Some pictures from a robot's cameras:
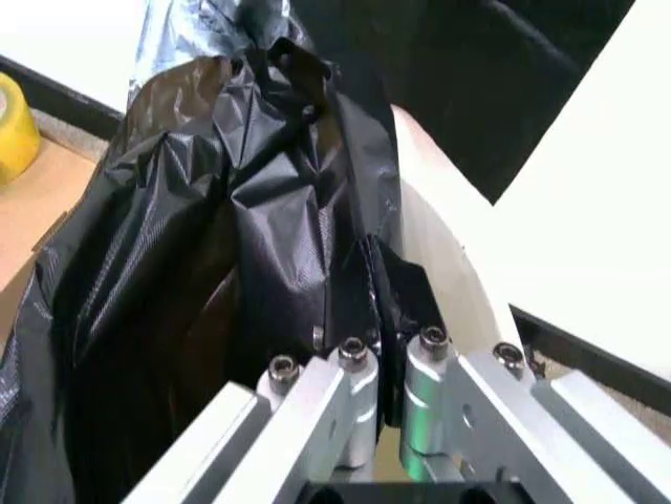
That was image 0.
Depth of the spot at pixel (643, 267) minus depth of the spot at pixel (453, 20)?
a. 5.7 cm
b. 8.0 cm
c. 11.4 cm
c. 11.4 cm
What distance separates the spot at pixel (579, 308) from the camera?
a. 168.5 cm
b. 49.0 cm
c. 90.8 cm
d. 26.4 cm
b. 49.0 cm
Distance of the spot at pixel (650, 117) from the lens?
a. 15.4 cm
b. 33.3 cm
b. 33.3 cm
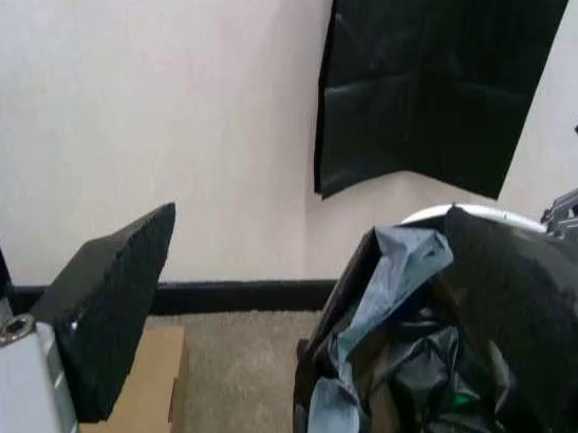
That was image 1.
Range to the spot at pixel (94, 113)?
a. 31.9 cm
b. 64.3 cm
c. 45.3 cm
c. 45.3 cm
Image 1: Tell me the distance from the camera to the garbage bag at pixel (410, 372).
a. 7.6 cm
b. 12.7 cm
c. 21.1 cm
c. 21.1 cm
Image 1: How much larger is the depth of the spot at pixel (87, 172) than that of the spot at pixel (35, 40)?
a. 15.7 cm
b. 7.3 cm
b. 7.3 cm
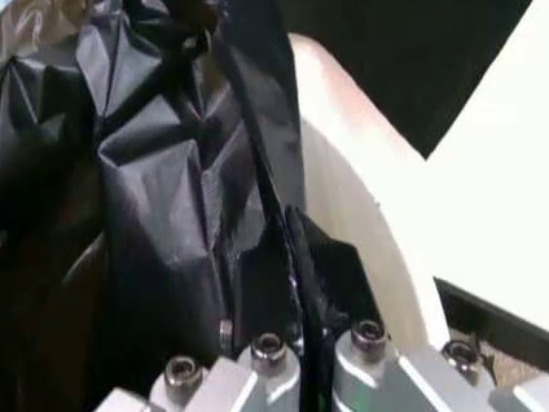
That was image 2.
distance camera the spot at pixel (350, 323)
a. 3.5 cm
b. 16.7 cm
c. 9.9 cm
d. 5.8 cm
c. 9.9 cm
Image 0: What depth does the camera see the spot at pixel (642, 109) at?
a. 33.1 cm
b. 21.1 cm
a. 33.1 cm
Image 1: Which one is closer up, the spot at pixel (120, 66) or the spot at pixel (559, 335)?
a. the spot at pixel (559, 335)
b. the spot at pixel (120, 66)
a. the spot at pixel (559, 335)
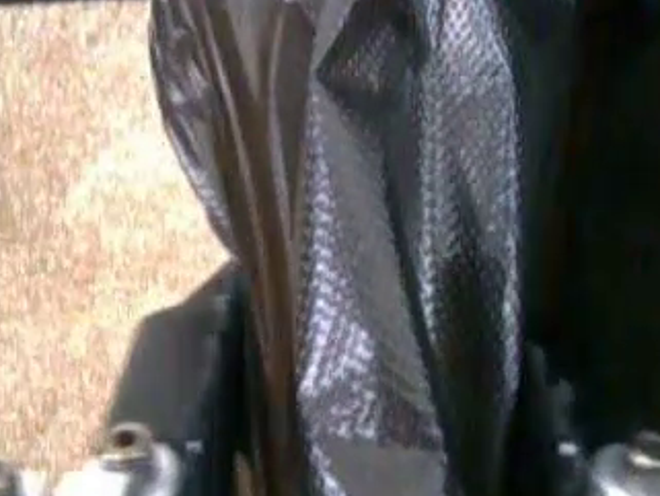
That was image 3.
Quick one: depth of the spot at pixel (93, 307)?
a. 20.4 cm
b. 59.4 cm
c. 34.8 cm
c. 34.8 cm
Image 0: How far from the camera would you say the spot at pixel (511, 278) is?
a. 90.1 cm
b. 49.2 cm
b. 49.2 cm
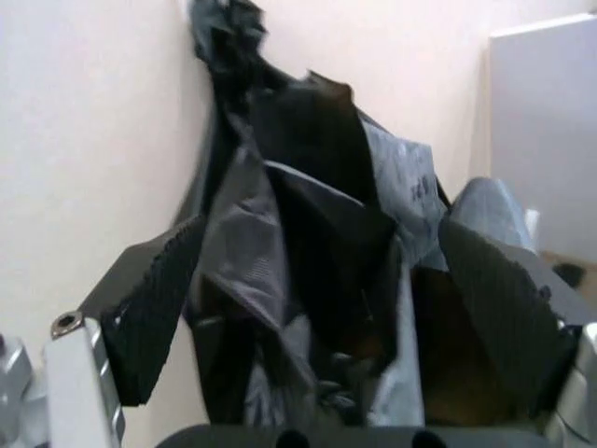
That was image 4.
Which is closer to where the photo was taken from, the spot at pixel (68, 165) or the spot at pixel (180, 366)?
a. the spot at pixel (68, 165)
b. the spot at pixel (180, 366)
a. the spot at pixel (68, 165)
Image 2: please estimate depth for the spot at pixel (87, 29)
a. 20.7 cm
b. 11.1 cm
a. 20.7 cm
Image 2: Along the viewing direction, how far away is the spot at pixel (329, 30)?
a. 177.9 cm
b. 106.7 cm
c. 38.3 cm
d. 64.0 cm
c. 38.3 cm
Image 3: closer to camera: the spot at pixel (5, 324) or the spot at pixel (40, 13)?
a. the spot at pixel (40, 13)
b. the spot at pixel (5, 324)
b. the spot at pixel (5, 324)
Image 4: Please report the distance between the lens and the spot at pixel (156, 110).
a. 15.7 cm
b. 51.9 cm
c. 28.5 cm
c. 28.5 cm
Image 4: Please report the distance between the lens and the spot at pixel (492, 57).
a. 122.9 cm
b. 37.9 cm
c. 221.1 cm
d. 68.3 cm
d. 68.3 cm
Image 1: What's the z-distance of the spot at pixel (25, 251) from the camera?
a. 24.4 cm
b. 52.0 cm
b. 52.0 cm
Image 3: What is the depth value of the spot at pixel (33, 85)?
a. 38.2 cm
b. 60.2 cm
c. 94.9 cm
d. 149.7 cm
a. 38.2 cm
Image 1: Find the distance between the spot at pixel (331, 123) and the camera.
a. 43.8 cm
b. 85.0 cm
a. 43.8 cm
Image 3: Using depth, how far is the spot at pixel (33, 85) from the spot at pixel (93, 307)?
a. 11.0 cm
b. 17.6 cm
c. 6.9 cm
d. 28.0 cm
a. 11.0 cm
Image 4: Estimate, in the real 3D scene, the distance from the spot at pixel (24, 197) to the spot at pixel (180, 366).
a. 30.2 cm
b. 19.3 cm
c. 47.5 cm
b. 19.3 cm
